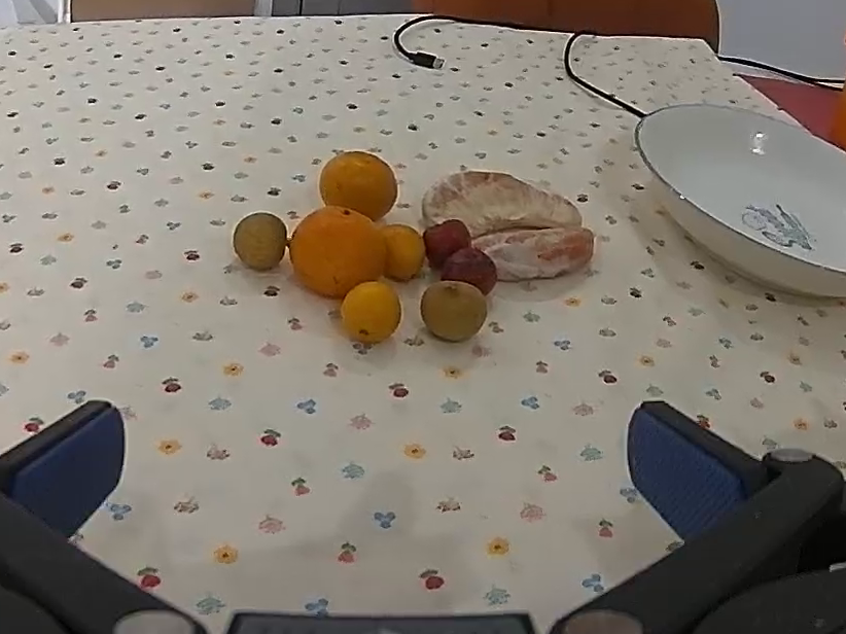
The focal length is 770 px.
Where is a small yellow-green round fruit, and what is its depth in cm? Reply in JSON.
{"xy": [453, 308], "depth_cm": 32.1}
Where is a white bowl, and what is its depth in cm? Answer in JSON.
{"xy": [790, 210], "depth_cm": 46.6}
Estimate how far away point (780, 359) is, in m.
0.340
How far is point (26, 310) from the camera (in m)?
0.311
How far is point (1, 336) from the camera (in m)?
0.295
